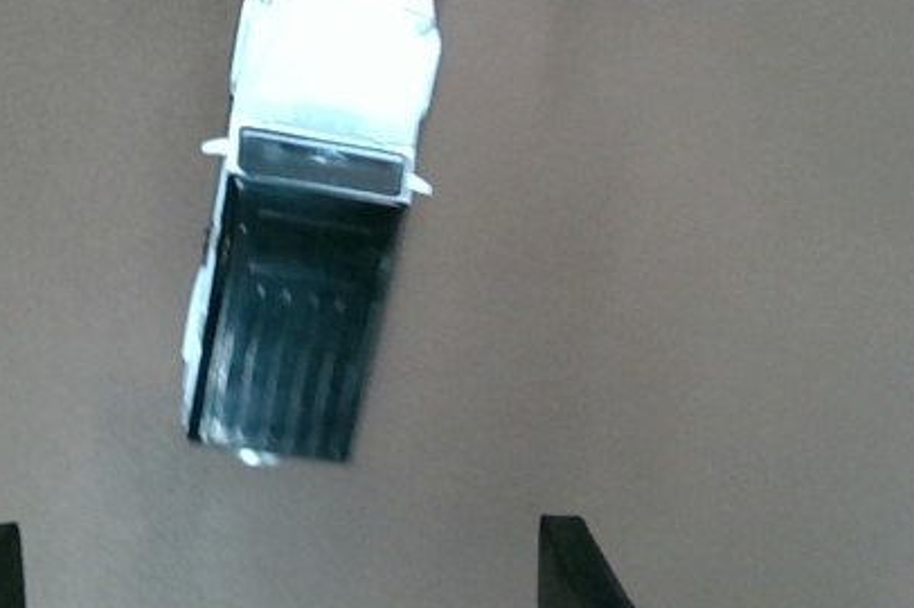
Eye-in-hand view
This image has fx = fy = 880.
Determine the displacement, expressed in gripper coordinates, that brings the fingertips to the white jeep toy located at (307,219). right by 0.002 m, up by 0.056 m, forward by 0.049 m
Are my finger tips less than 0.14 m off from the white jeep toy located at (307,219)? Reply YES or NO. YES
